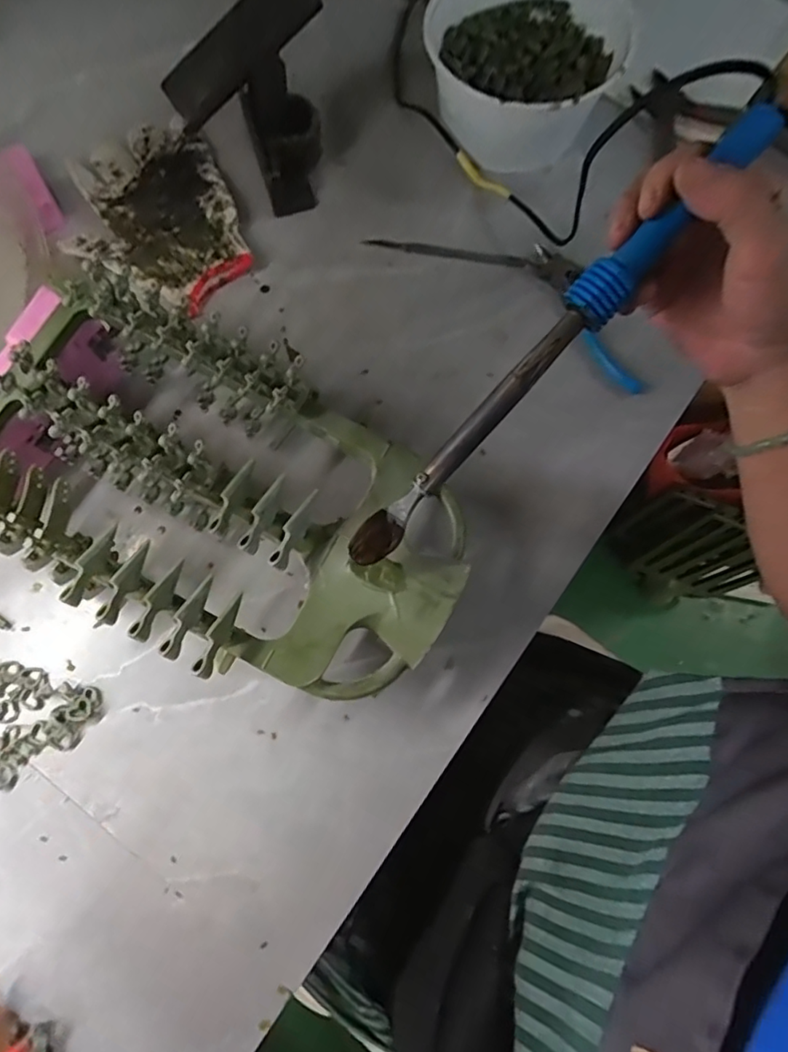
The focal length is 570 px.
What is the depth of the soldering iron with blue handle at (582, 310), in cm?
30.4
